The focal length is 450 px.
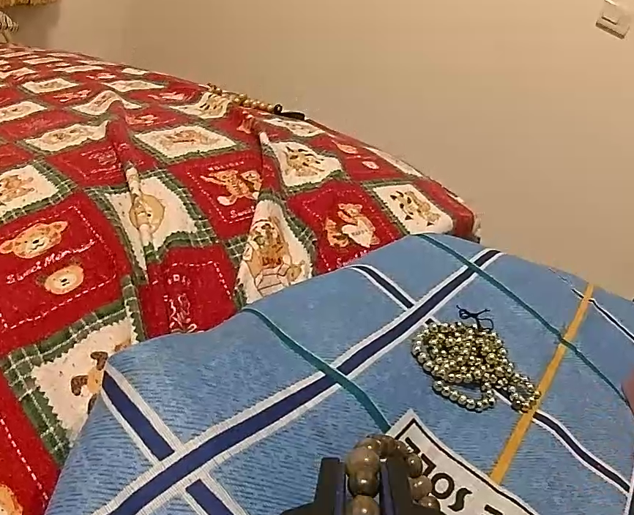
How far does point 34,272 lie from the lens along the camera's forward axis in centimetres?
20.1

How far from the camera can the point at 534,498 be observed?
6.11 inches

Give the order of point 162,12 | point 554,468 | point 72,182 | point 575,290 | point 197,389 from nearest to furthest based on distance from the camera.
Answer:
point 197,389 → point 554,468 → point 72,182 → point 575,290 → point 162,12

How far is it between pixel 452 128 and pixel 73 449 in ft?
4.431

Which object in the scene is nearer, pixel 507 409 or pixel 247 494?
pixel 247 494

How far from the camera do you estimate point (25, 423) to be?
14.0 cm

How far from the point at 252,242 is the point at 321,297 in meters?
0.063

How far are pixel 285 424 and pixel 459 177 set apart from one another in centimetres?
131.3

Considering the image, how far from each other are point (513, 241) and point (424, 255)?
115.9 cm

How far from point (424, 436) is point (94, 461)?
0.129 meters

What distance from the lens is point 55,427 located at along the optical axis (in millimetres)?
145

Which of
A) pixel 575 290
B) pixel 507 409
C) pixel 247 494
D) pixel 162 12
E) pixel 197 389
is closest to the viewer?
pixel 247 494

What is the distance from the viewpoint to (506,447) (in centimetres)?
17.9

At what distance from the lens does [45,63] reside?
724 millimetres

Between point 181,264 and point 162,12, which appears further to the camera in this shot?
point 162,12

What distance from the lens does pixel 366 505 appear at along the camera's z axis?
10.1cm

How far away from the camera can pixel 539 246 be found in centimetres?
126.7

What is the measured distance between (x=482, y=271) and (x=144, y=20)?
2074 mm

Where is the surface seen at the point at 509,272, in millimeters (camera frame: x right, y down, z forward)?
(133, 7, 295)

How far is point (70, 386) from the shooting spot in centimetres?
16.4

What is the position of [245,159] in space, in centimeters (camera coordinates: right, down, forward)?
(-5.9, -8.2, 36.4)

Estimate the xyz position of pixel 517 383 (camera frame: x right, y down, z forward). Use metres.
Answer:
(0.105, 0.063, 0.212)
